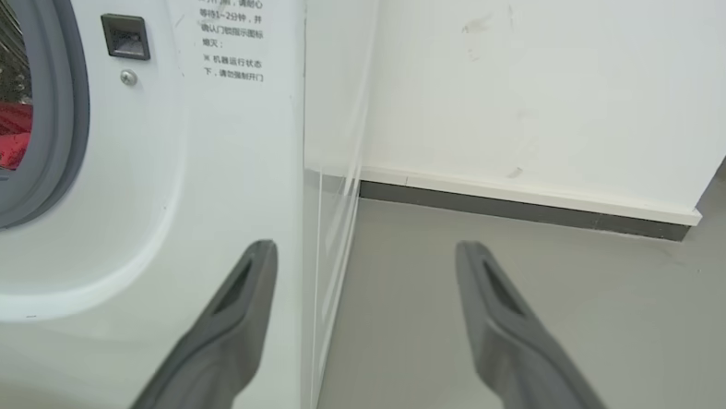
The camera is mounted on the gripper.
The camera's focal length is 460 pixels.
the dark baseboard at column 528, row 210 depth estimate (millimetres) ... 965
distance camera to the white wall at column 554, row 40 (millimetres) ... 782
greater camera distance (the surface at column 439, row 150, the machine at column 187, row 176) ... surface at column 439, row 150
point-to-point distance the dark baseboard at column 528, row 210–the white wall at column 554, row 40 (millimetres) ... 346
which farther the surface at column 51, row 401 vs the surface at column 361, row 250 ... surface at column 361, row 250
